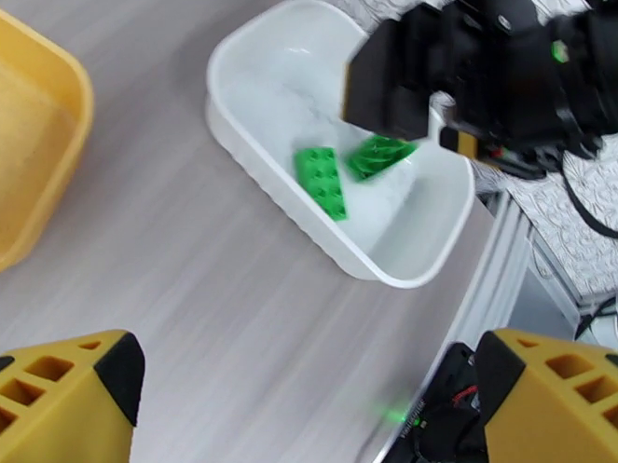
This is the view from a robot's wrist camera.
To line up with the yellow tray at column 3, row 100, should the gripper head left or head right?

left

Horizontally in the image, is the yellow tray at column 3, row 100 on the left or the right of the white tray at column 275, row 74?

left

The yellow tray at column 3, row 100 stays put while the white tray at column 275, row 74 is moved to it. Is that move closer to the camera or farther from the camera?

closer

Considering only vertical motion in the image, which direction moves the gripper away from the yellow tray at column 3, row 100?

down

